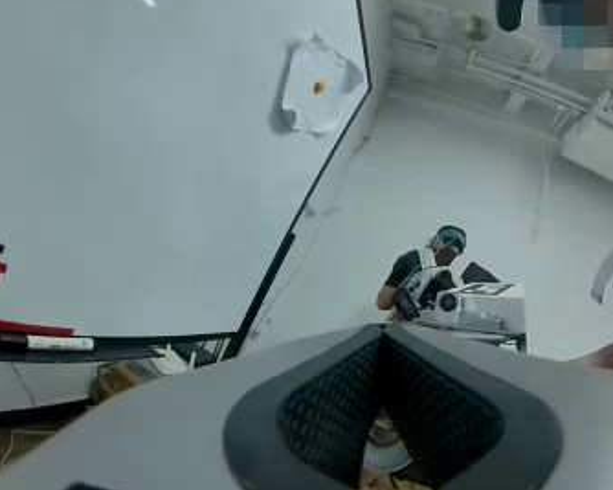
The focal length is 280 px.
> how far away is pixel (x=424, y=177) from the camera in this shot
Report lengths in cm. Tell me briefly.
Maybe 231 cm.
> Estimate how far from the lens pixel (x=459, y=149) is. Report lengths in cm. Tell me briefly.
Roughly 226 cm.
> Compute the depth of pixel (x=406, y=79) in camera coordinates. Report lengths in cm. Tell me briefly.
Somewhere near 239 cm.
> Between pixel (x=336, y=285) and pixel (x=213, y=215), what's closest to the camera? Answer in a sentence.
Pixel (x=213, y=215) is closest.
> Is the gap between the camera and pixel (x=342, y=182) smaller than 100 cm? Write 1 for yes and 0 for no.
0
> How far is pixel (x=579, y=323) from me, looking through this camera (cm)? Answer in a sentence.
The depth is 174 cm.
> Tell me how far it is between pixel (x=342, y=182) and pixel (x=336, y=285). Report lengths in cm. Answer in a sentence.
It comes to 93 cm.
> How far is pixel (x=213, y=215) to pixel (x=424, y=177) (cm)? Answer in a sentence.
The distance is about 224 cm.
